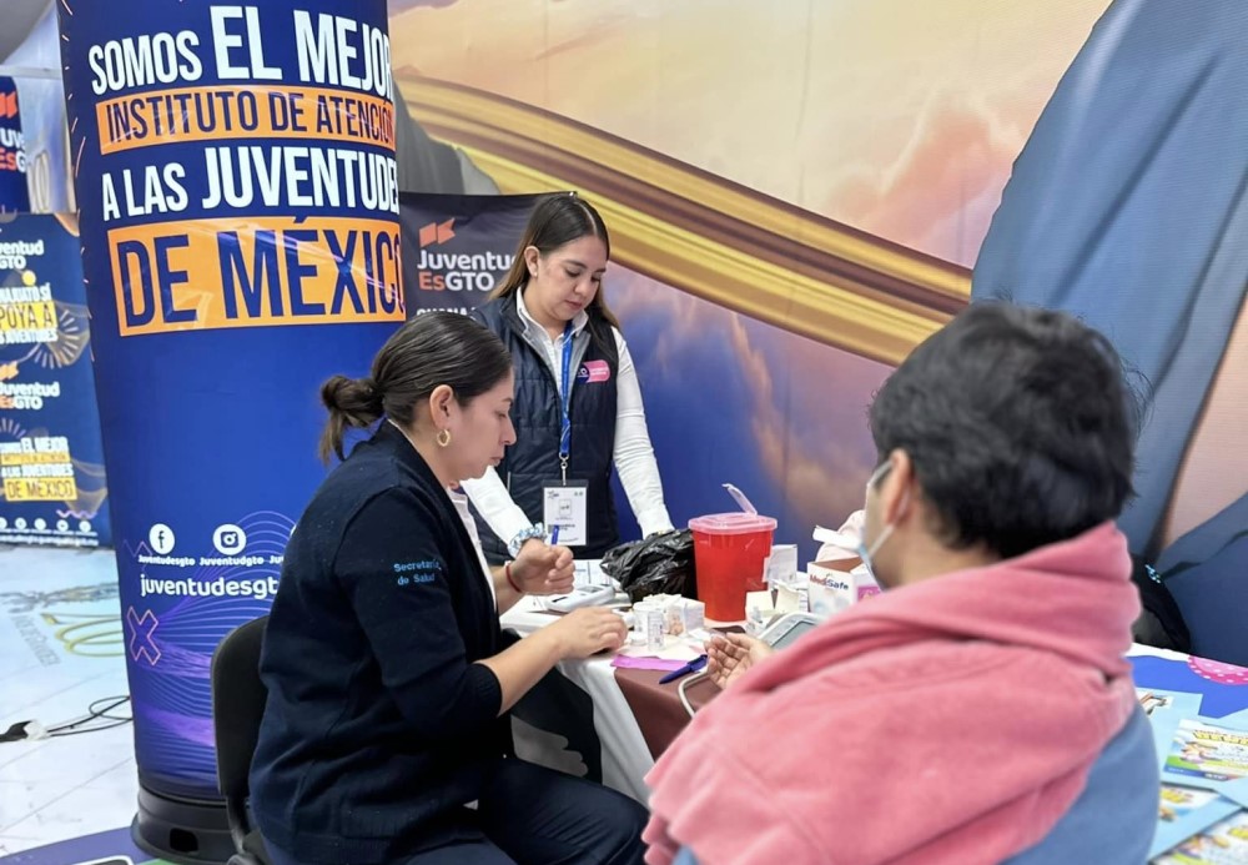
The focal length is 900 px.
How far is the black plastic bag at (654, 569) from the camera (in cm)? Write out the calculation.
Edge pixels: (600, 565), (695, 565)
Actual size ≈ 20.8 cm
Size in the image = 695 - 600 = 95 px
Depth = focal length * actual size / size in the image = 900 * 20.8 / 95 = 197.1 cm
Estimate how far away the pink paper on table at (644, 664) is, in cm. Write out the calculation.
Edge pixels: (612, 660), (684, 665)
Actual size ≈ 12.9 cm
Size in the image = sqrt((684 - 612)^2 + (665 - 660)^2) = 72 px
Depth = focal length * actual size / size in the image = 900 * 12.9 / 72 = 161.2 cm
